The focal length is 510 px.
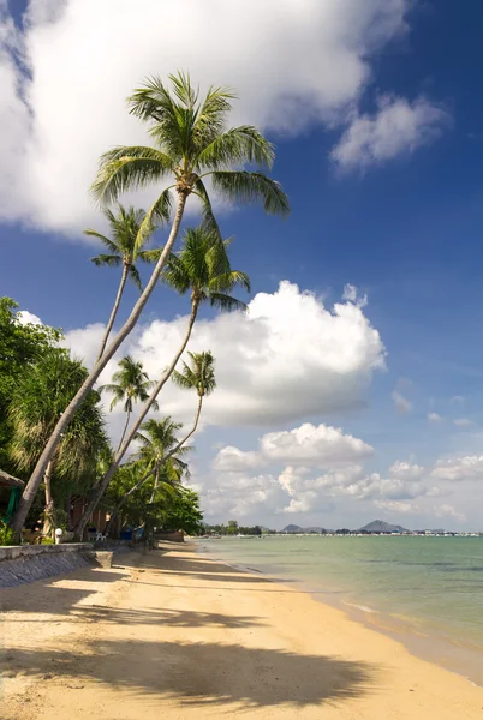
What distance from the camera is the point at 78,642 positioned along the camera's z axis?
669cm

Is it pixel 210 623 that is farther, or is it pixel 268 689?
pixel 210 623

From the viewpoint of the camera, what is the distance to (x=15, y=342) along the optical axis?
77.7ft

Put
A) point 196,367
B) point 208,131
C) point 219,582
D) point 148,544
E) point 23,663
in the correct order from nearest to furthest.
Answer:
1. point 23,663
2. point 208,131
3. point 219,582
4. point 196,367
5. point 148,544

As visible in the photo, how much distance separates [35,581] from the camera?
1191 centimetres

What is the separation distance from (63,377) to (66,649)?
47.5 feet

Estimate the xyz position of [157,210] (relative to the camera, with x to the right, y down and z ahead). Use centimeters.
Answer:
(-257, -461, 1573)

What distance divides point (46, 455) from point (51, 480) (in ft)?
22.9

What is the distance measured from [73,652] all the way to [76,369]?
15069mm

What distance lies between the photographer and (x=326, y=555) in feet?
178

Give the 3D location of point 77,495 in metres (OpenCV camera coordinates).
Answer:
(-8.32, 6.86, 25.91)

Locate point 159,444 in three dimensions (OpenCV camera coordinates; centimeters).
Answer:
(-679, 699, 4212)

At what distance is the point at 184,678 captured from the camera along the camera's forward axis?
5.91m

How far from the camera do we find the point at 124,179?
14602 mm

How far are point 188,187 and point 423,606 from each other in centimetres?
1526

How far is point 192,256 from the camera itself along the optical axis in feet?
73.9

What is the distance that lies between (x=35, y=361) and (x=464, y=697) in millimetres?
22226

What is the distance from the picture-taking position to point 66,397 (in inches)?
747

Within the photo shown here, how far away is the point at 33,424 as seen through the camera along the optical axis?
18.4m

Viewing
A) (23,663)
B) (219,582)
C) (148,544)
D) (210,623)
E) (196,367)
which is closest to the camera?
(23,663)

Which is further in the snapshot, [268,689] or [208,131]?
[208,131]

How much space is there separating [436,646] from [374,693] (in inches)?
202
